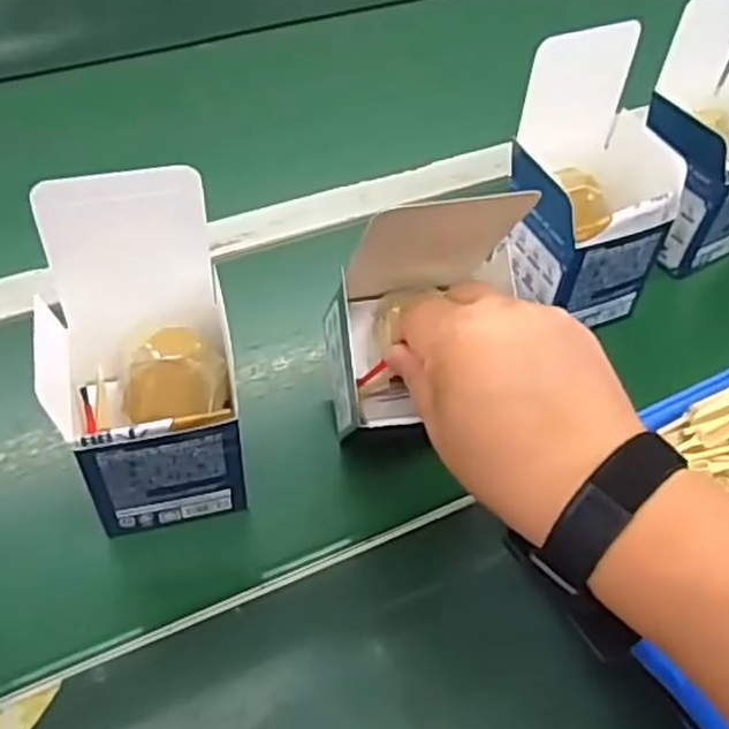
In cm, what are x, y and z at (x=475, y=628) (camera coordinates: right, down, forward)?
(5.9, 14.0, 42.8)

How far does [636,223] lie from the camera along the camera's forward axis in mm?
518

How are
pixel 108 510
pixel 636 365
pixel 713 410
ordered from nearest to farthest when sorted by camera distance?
pixel 108 510
pixel 713 410
pixel 636 365

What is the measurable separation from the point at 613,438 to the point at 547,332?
0.050 m

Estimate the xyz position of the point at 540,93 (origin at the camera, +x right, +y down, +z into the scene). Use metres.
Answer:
(0.110, -0.169, 0.503)

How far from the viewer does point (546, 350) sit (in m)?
0.329

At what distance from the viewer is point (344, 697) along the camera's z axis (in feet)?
1.340

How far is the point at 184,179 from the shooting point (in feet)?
1.270

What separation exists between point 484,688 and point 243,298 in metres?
0.335

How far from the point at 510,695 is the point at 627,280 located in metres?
0.288

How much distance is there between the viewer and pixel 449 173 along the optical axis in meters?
0.667

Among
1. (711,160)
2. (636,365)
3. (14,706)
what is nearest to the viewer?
(14,706)

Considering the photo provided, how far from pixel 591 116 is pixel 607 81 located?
0.94 inches

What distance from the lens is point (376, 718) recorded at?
402 millimetres

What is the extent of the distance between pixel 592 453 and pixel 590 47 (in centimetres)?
29.6

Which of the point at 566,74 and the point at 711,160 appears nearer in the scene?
the point at 566,74

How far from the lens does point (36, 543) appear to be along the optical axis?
0.486 metres

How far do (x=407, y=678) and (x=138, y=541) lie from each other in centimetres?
16.8

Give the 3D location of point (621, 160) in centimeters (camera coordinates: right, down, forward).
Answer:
(17.3, -13.7, 54.3)

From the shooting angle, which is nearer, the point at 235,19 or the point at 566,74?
the point at 566,74

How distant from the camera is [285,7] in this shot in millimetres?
877

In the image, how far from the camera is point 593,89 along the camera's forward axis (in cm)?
52.0

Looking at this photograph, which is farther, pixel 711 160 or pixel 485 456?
pixel 711 160
